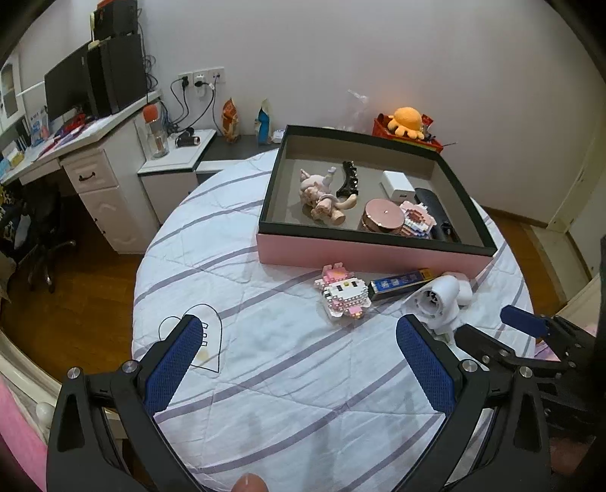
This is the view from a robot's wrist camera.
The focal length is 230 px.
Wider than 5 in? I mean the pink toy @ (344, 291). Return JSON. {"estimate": false}
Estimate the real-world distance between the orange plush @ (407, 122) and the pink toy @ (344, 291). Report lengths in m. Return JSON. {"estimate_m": 1.043}
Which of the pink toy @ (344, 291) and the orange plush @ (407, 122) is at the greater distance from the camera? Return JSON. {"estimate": "orange plush"}
